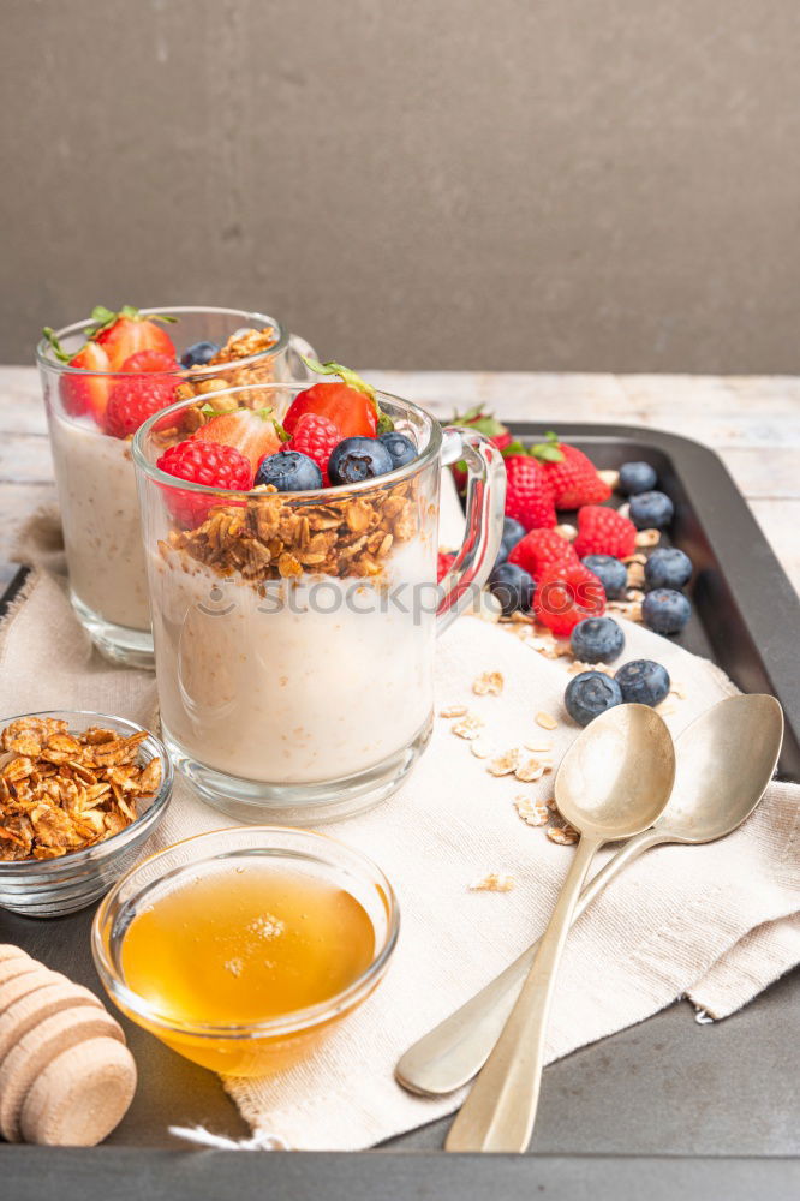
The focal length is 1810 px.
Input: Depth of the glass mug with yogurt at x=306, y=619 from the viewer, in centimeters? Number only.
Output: 45.6
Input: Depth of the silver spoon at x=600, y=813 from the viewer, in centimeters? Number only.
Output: 48.5
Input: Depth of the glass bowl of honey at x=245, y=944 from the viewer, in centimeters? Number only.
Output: 42.6
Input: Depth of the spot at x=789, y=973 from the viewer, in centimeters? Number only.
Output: 44.4
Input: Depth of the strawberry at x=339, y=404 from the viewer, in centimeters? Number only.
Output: 48.6
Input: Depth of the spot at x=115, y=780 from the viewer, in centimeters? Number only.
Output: 46.9
